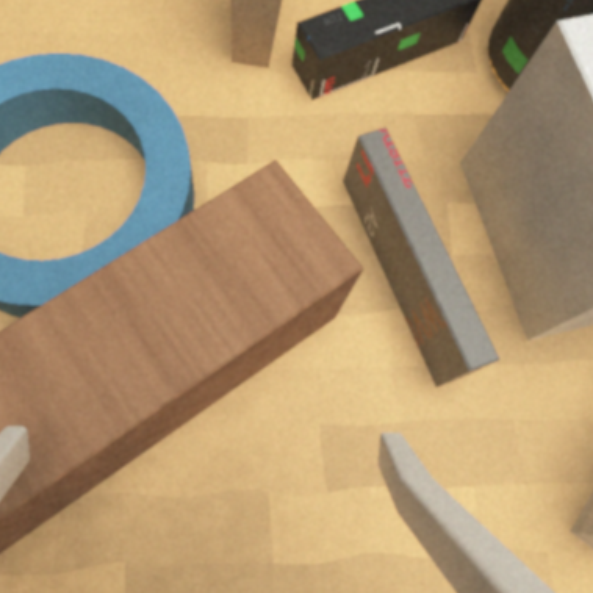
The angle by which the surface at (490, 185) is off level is 90 degrees.
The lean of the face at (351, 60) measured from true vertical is 0 degrees.
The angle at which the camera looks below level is 71 degrees.
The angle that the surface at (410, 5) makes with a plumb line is 90 degrees.
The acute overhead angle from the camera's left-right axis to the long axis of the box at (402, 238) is 69 degrees.
